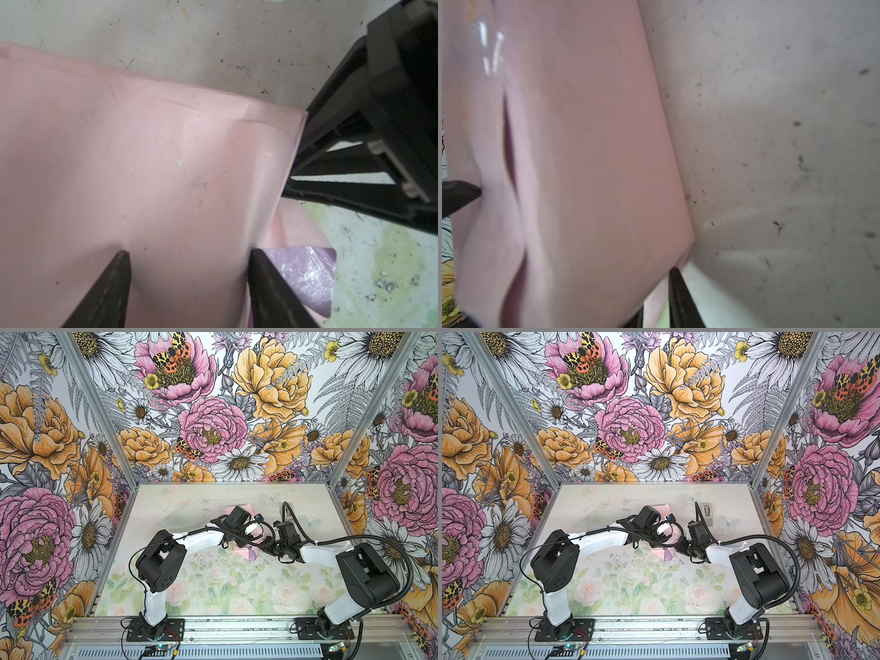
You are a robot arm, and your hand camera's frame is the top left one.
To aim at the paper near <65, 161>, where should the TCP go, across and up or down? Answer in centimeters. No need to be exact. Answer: Left 6 cm, up 3 cm.
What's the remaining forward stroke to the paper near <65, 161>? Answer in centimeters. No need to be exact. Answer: ~3 cm.
